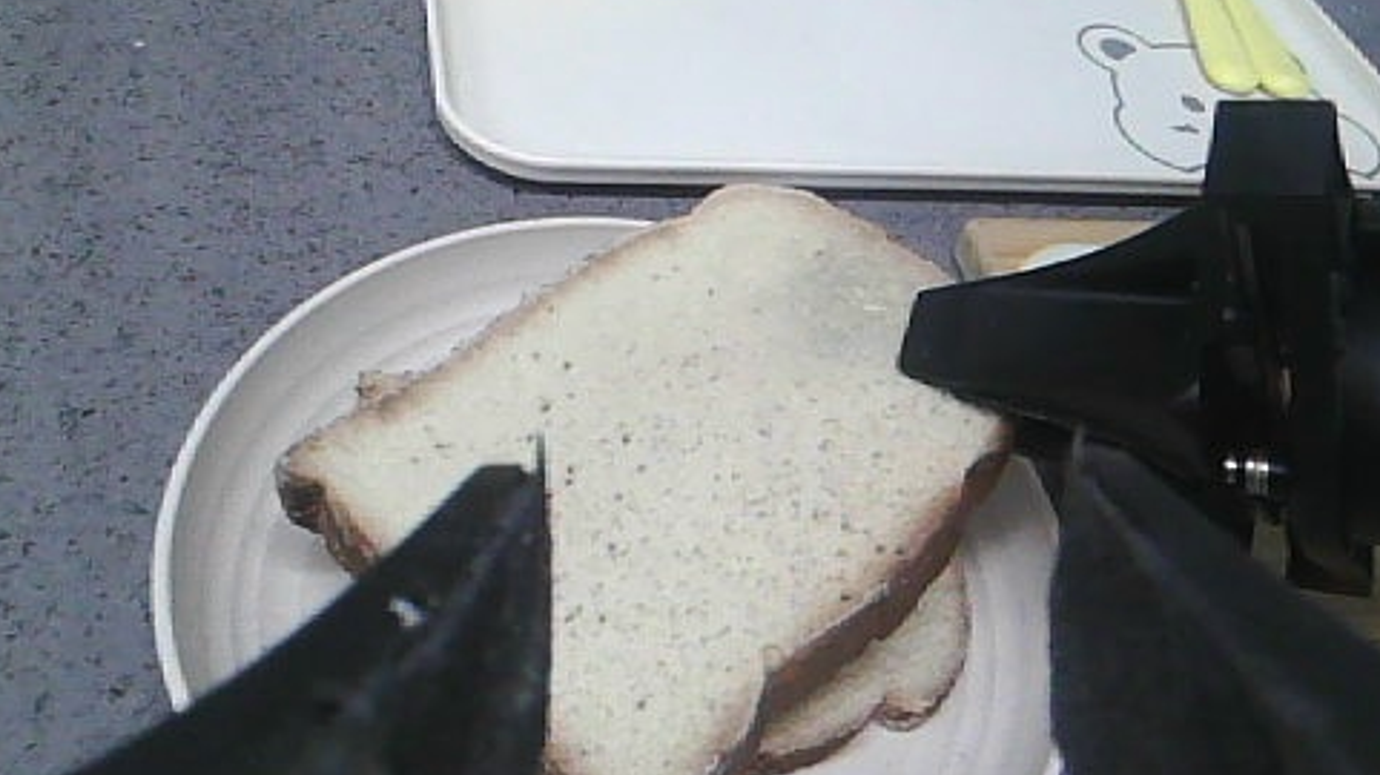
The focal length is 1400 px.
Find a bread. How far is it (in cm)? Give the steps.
Location: (767, 495)
Edges: (533, 300), (845, 660)
Apparent size = √((845 − 533)² + (660 − 300)²) = 476 px
Real size ≈ 10.5 cm
Distance = focal length × real size / apparent size = 1400 × 10.5 / 476 = 30.9 cm
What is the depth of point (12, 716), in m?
0.271
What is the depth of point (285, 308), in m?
0.362
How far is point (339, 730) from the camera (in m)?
0.071
